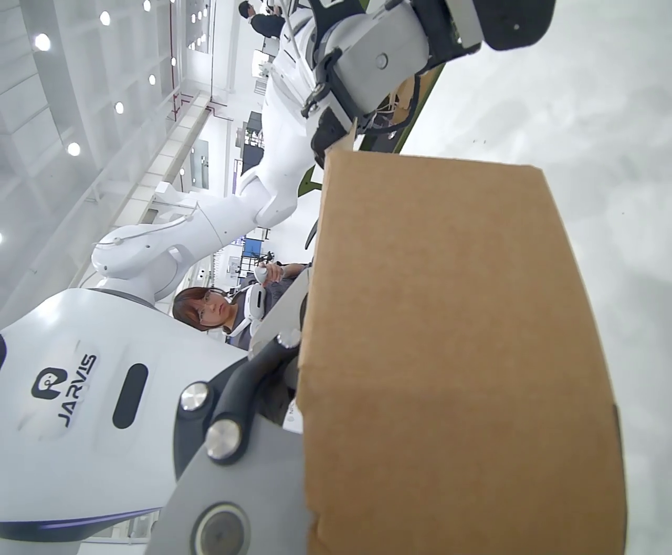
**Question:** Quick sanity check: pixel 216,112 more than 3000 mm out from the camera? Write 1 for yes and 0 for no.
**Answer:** 1

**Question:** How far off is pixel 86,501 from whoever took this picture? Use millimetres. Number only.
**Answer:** 215

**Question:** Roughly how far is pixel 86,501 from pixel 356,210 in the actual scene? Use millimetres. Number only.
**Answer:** 384

